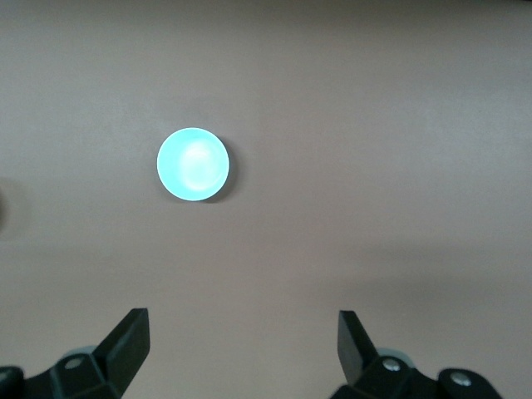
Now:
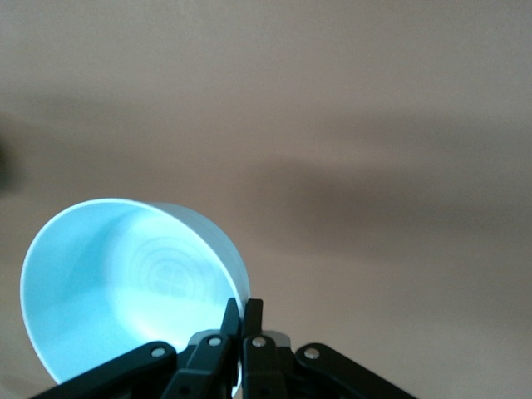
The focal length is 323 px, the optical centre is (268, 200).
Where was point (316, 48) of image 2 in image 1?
[232, 125]
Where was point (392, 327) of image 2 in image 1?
[318, 328]
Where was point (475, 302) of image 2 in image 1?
[373, 295]
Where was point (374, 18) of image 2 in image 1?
[264, 107]
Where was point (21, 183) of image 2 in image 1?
[17, 234]
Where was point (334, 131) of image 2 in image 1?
[250, 175]
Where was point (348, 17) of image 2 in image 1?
[249, 107]
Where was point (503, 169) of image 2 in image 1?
[362, 190]
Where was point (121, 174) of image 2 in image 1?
[100, 219]
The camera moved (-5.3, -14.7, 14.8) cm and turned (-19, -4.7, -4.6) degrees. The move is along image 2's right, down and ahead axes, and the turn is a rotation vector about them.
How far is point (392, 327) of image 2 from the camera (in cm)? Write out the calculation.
Same point in image 1: (318, 328)
Lens distortion: small
With the camera's turn undone = (318, 328) rotated by (19, 4.7, 4.6) degrees = (335, 220)
Disparity in y = 220 - 327 = -107 px
Pixels from centre = 220 - 200 = 20 px
Depth = (focal length · move down - pixels from centre · move ahead) / disparity = (323 · (-14.7) - 20 · 14.8) / (-107) = (-4748.1 - 296) / (-107) = -5044.1 / (-107) = 47.1 cm
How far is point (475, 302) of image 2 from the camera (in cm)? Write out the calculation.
Same point in image 1: (373, 295)
Lens distortion: small
With the camera's turn undone = (373, 295) rotated by (19, 4.7, 4.6) degrees = (394, 195)
Disparity in y = 195 - 302 = -107 px
Pixels from centre = 195 - 200 = -5 px
Depth = (focal length · move down - pixels from centre · move ahead) / disparity = (323 · (-14.7) - (-5) · 14.8) / (-107) = (-4748.1 - (-74)) / (-107) = -4674.1 / (-107) = 43.7 cm
